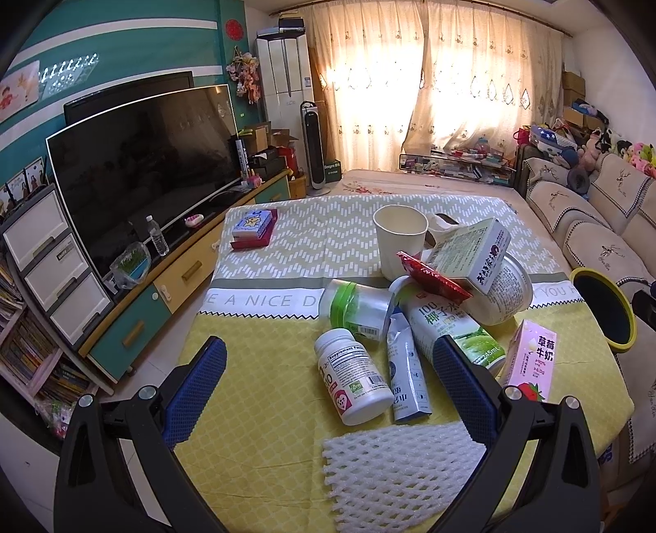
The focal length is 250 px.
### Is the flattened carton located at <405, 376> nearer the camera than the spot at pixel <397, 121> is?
yes

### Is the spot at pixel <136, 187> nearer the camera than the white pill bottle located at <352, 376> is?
no

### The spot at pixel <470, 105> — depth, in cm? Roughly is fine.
It's roughly 195 cm from the lens.

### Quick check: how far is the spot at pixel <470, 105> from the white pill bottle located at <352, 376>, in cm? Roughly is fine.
Close to 299 cm.

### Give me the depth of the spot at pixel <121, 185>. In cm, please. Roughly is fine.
Maybe 100 cm.

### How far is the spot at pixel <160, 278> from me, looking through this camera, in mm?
It's about 1099 mm away.

